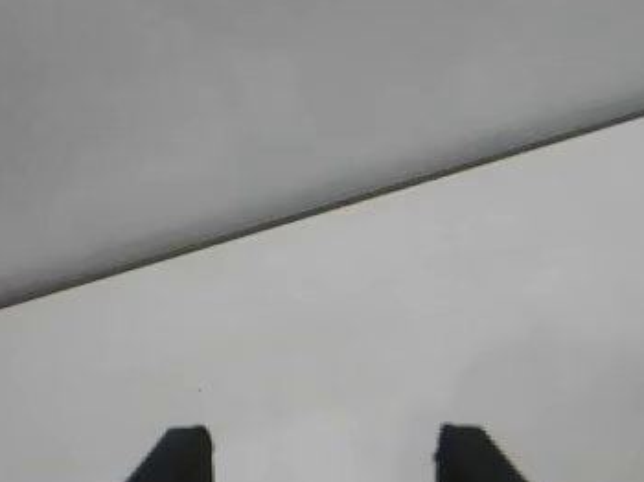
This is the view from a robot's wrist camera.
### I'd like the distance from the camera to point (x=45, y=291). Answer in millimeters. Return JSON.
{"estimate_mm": 308}

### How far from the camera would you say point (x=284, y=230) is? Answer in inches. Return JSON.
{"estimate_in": 12.4}

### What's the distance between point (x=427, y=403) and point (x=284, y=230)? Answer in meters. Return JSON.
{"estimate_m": 0.074}

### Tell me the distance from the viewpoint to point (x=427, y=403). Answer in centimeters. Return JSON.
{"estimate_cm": 29.2}

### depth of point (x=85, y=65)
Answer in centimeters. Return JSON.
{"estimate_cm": 23.4}

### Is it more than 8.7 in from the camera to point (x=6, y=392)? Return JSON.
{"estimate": true}

